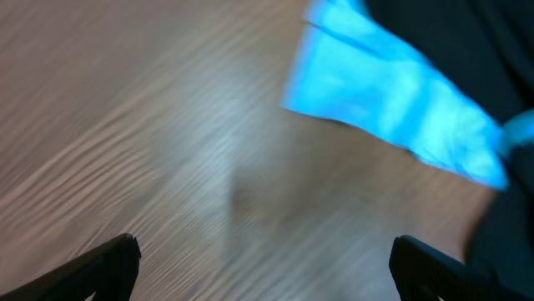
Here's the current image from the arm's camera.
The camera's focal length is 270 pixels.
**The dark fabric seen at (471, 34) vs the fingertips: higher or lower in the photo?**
higher

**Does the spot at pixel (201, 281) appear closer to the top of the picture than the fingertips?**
no

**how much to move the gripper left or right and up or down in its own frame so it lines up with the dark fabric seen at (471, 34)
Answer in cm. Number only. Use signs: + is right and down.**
[17, -7]

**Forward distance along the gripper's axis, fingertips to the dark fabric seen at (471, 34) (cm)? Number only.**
17

